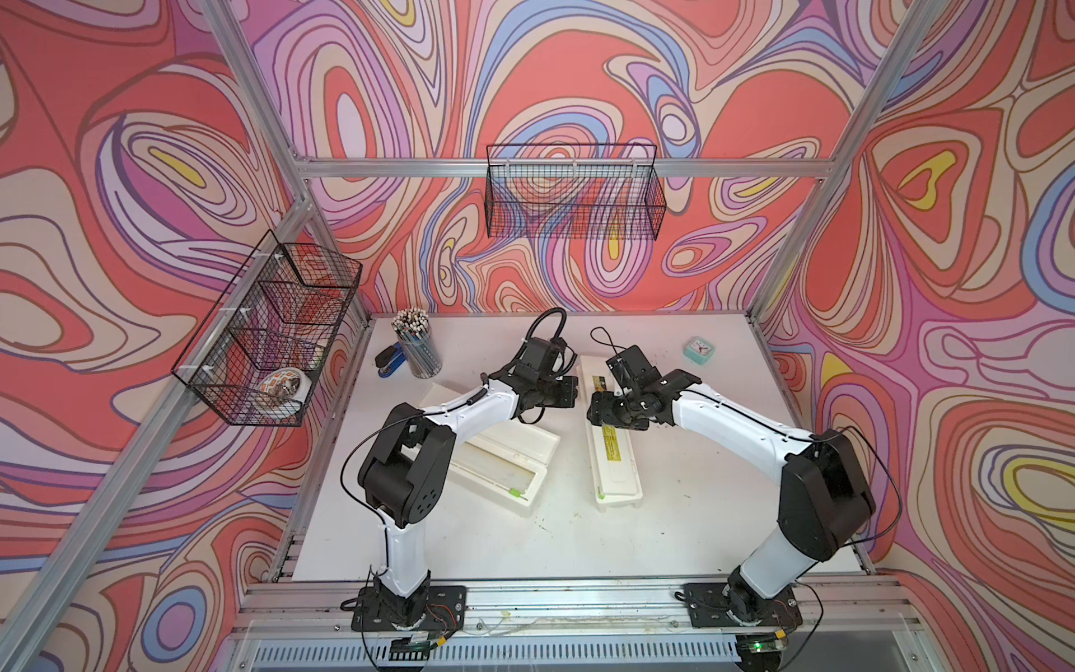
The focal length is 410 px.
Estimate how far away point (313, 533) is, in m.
0.850
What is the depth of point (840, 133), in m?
0.872
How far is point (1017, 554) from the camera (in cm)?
57.8
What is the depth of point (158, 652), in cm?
59.2
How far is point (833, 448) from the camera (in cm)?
46.9
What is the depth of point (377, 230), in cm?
104.8
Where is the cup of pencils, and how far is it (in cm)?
(412, 325), 95.3 cm
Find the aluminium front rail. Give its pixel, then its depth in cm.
(580, 628), 73.6 cm
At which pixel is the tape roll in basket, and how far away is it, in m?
(284, 383), 0.743 m
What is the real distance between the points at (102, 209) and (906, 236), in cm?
124.1
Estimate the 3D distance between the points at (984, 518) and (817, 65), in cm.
83.0
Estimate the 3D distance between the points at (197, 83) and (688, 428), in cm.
96.4
